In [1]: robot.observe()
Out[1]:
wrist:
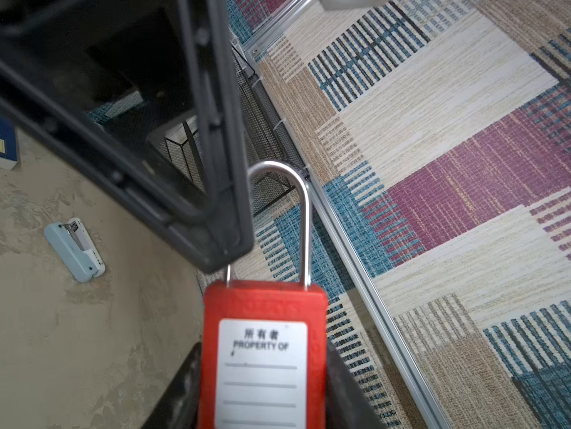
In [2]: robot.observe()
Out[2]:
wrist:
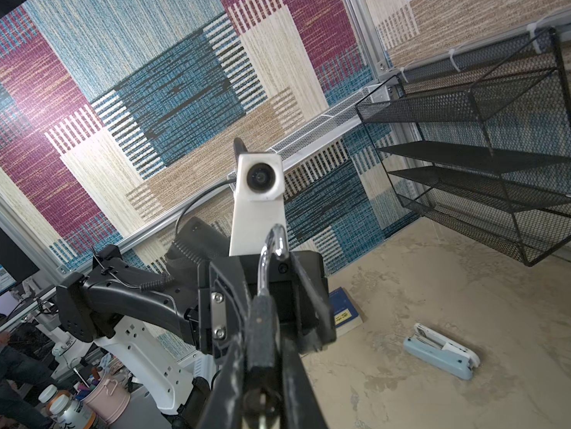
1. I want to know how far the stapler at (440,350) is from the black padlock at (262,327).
487 mm
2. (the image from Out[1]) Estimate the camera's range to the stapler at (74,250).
423 mm
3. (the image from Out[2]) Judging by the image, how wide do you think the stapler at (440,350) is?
50 mm
